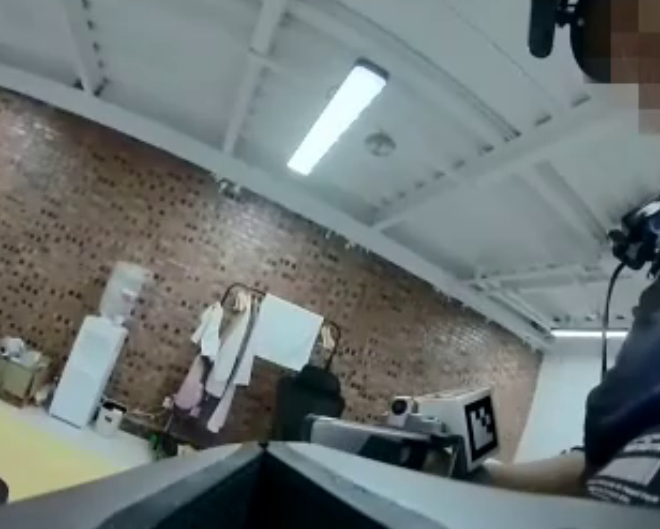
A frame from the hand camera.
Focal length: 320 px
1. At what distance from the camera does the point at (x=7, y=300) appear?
187.6cm or so.
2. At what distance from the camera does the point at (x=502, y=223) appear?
290.0cm or so.
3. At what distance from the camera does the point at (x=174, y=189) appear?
269.3cm or so.
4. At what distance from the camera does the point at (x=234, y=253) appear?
285.2cm or so.
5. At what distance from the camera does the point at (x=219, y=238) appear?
281.1cm or so.
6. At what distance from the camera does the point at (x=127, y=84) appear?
252.8cm or so.
